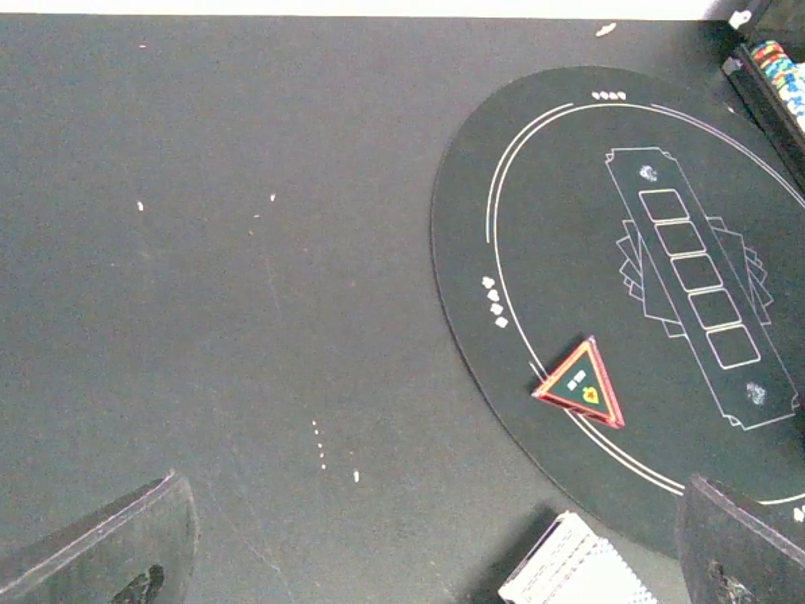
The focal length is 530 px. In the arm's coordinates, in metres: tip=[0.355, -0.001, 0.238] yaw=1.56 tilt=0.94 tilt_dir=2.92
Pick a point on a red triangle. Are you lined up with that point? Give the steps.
Red triangle: at (580, 388)
Going straight down, the gripper lands at: (321, 562)
Offset right in the picture ≈ 0.170 m
Offset up in the picture ≈ 0.117 m
Picture right, in the arm's axes = (cos(yaw), sin(yaw)) = (cos(1.56), sin(1.56)) = (0.011, 1.000)
Picture up, in the arm's axes = (-sin(yaw), cos(yaw)) = (-1.000, 0.011)
Move = offset right * picture right + offset up * picture up = 0.170 * (0.011, 1.000) + 0.117 * (-1.000, 0.011) = (-0.115, 0.171) m
Goal = tip + move = (0.355, -0.001) + (-0.115, 0.171) = (0.240, 0.170) m
Length of the move = sqrt((-0.115)^2 + 0.171^2) = 0.206 m
Lined up (within 0.02 m)? 0.206 >= 0.02, so no
